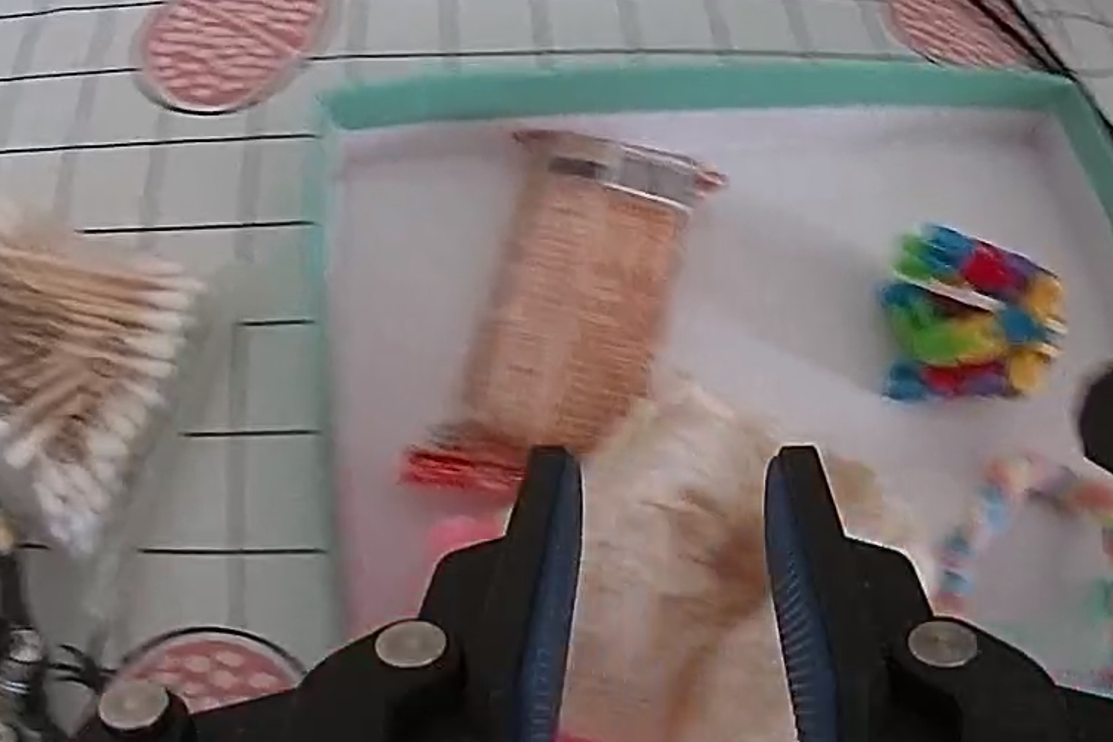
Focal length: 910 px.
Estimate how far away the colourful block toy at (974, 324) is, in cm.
22.7
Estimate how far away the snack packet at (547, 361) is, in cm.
21.6
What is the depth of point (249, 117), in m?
0.240
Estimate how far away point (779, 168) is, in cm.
26.0
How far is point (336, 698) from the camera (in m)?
0.068
